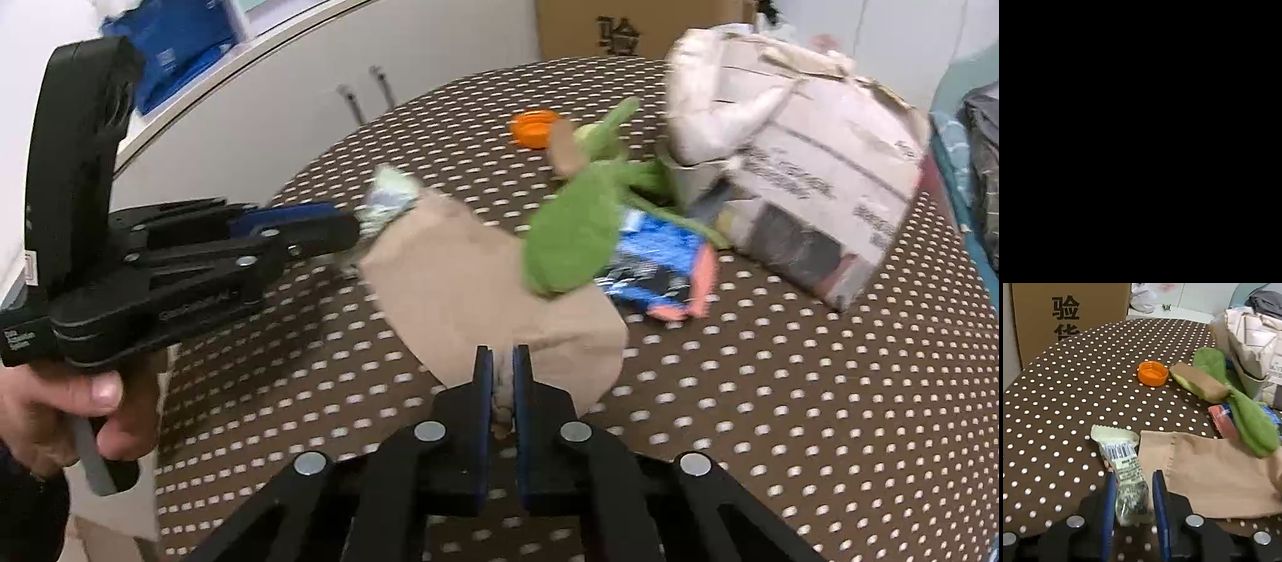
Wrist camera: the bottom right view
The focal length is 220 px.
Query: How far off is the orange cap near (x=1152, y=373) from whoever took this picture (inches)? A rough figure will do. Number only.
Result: 9
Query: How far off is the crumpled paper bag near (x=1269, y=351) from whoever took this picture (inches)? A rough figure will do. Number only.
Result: 8
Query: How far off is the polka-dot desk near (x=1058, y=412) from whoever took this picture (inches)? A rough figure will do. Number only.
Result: 7
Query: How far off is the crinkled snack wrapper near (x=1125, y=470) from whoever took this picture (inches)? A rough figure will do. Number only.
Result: 6
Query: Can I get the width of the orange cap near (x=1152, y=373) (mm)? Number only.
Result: 34
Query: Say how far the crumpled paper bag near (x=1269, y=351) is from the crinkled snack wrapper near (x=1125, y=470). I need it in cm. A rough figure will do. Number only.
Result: 20
